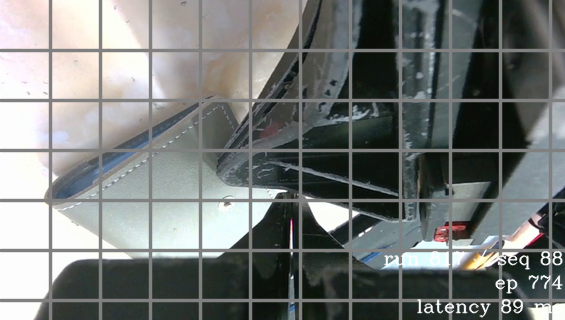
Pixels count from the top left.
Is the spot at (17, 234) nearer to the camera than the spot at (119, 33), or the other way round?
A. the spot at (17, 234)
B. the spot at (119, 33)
B
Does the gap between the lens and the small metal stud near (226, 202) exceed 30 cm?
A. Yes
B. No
B
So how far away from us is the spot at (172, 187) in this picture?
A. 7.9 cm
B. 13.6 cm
B
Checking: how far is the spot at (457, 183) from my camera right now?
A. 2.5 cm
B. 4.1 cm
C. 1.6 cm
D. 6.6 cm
D
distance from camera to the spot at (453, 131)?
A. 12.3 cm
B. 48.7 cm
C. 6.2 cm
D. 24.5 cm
C
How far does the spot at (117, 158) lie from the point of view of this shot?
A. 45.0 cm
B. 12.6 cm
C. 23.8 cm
B
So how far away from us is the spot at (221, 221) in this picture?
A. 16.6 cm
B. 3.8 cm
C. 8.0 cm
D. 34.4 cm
A
